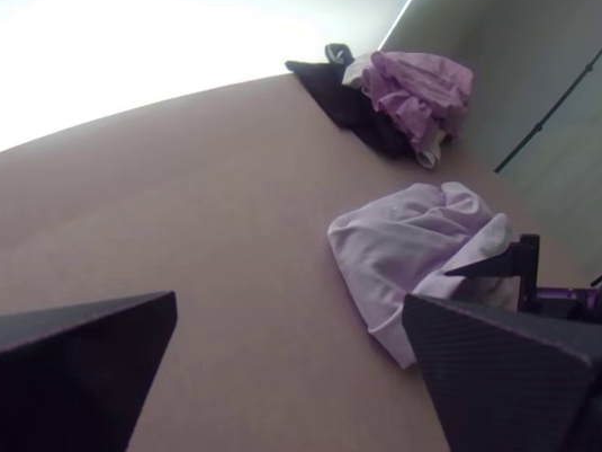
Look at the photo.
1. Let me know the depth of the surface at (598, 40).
1.244 m
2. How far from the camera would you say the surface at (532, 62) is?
1.542 m
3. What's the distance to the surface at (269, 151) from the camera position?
0.487 m
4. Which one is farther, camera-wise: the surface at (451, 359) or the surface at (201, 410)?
the surface at (201, 410)
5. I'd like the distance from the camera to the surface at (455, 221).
0.484 m
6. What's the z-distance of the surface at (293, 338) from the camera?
0.346 m
